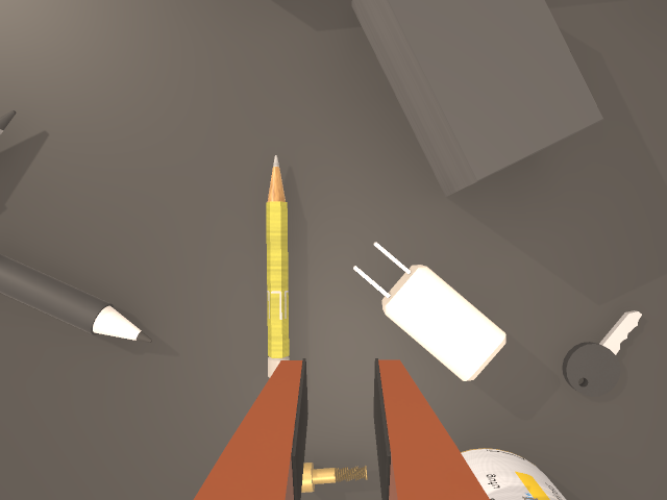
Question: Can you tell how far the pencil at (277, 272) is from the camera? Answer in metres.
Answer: 0.192 meters

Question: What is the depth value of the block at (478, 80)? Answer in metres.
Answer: 0.148 meters

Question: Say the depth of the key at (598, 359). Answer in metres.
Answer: 0.192 meters

